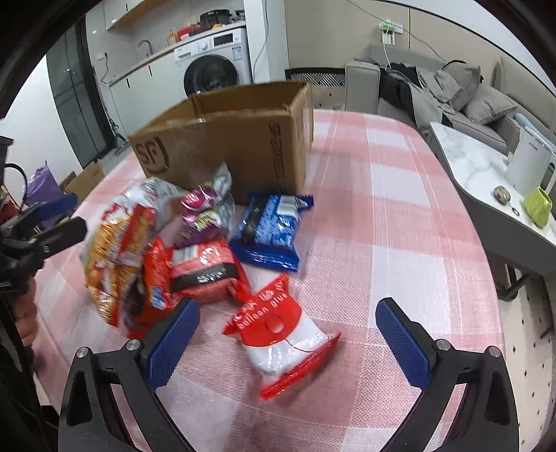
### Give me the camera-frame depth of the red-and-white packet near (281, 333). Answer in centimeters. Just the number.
13.6

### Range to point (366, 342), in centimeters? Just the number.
14.8

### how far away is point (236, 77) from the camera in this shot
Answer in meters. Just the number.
1.291

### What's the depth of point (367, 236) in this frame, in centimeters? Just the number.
21.6

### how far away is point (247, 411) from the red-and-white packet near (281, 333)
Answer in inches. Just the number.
2.7

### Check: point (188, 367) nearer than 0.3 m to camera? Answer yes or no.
yes

